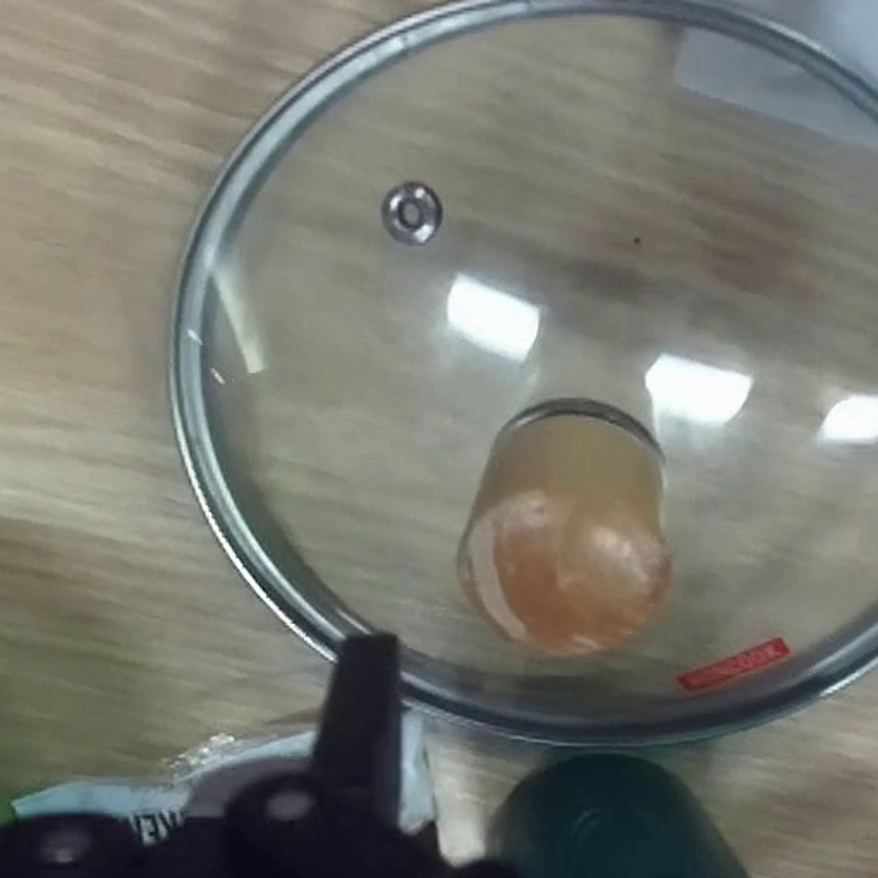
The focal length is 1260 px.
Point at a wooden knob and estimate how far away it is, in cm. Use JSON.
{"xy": [566, 547], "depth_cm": 22.0}
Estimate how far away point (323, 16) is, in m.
0.27
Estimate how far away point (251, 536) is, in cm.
29.1
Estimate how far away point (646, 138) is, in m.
0.28
